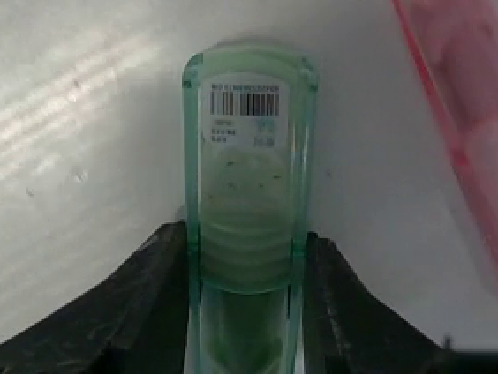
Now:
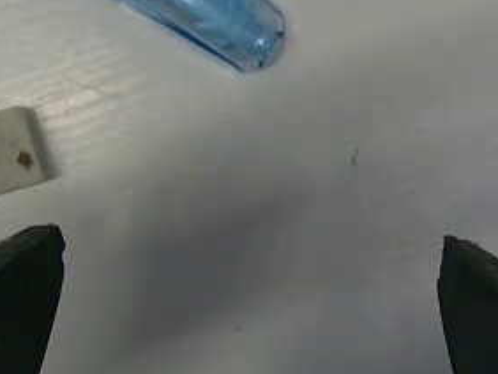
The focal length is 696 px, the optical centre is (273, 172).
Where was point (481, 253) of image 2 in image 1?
on the gripper
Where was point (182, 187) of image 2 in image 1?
out of view
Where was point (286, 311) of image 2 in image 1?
out of view
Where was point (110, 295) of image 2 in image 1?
out of view
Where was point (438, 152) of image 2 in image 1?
out of view
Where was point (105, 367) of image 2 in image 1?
out of view
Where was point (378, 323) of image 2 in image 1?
out of view
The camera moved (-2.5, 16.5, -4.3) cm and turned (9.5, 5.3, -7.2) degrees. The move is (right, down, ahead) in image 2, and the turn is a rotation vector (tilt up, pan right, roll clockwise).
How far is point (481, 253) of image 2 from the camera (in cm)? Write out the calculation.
Match in image 1: it moves with the camera, so can't triangulate
Depth ~ 13.0 cm
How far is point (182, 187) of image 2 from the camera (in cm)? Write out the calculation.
Match in image 1: out of view, so can't triangulate
Depth ~ 19.1 cm
